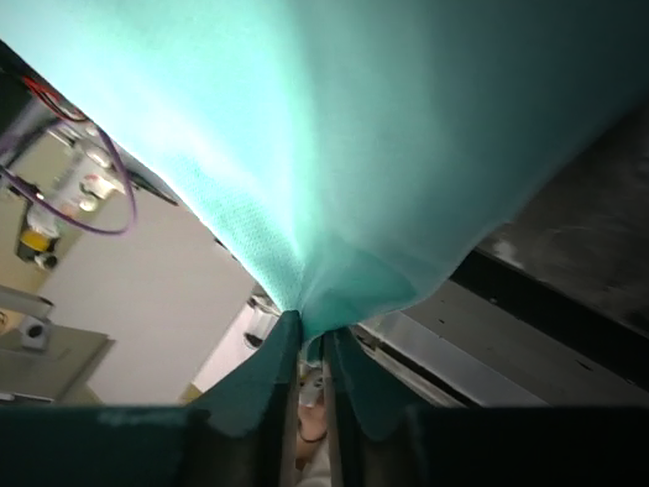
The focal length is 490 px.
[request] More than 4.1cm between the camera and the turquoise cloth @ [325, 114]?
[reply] yes
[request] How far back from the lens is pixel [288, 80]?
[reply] It's roughly 9.3cm from the lens.
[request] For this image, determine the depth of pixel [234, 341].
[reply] Approximately 223.9cm.
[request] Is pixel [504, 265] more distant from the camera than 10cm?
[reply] yes
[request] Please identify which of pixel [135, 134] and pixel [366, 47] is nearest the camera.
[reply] Pixel [366, 47], it seems.
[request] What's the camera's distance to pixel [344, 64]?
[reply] The camera is 8.1cm from pixel [344, 64].
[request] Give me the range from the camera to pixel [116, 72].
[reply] Its depth is about 12.9cm.
